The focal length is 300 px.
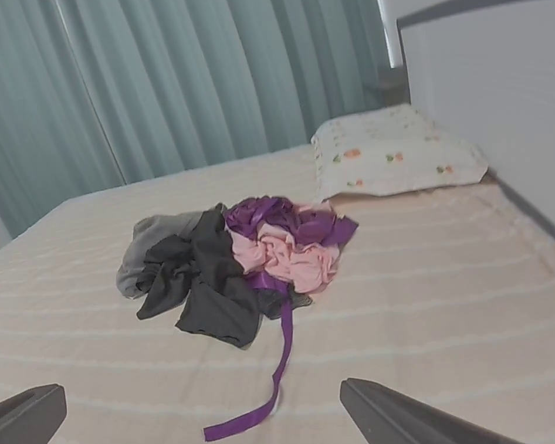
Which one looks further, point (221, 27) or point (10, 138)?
point (10, 138)

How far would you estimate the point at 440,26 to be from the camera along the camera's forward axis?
0.79 metres

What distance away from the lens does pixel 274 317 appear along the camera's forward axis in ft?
1.60

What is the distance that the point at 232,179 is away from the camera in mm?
1183

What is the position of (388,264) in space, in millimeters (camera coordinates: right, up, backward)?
(201, -75, -552)

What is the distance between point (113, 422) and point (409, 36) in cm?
141.3

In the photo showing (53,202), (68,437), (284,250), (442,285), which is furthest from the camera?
(53,202)

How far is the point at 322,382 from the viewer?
0.37 meters

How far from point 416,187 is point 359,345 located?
47.7 cm

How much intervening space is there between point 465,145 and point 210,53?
4.278ft

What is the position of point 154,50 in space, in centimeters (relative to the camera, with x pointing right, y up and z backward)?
(-64.0, 97.9, -147.6)

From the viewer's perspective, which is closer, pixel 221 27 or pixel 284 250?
pixel 284 250

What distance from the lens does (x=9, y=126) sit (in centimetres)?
169.4

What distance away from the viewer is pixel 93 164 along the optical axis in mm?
1821

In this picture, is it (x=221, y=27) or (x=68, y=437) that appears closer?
(x=68, y=437)

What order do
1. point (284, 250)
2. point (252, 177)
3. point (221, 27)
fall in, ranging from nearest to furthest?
point (284, 250)
point (252, 177)
point (221, 27)

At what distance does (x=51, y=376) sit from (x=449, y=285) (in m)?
0.70

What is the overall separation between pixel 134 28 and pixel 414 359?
6.217ft

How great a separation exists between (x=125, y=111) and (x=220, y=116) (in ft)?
2.00

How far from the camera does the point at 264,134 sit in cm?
168.9

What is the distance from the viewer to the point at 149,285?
0.59 metres

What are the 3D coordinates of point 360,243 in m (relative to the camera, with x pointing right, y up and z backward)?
(0.170, -0.042, -0.628)

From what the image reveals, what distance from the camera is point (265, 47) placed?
58.18 inches
